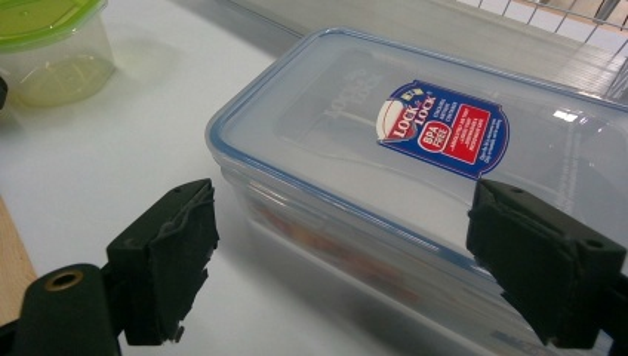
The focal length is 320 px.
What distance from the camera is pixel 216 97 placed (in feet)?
0.878

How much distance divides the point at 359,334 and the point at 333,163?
0.293 ft

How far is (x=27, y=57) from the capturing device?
0.224 m

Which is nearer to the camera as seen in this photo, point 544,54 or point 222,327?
point 222,327

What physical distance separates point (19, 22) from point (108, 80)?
0.219 feet

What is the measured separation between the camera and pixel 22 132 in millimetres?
243

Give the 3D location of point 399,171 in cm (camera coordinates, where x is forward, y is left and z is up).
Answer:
(18.4, -4.9, 0.4)

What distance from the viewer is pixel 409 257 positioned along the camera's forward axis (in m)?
0.134

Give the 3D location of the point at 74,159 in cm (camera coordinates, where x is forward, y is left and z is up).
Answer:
(22.7, 17.0, 1.3)

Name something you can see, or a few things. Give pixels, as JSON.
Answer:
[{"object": "clear rectangular lock-lid box", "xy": [415, 149]}]

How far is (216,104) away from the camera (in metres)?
0.262

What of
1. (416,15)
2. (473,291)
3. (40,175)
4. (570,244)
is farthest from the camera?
(416,15)

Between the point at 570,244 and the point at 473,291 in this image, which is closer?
the point at 570,244

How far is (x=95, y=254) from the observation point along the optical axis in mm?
184

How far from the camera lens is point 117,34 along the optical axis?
1.079ft

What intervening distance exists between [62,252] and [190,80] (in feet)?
0.542

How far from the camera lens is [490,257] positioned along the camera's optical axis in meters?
0.086

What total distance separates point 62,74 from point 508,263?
310 mm
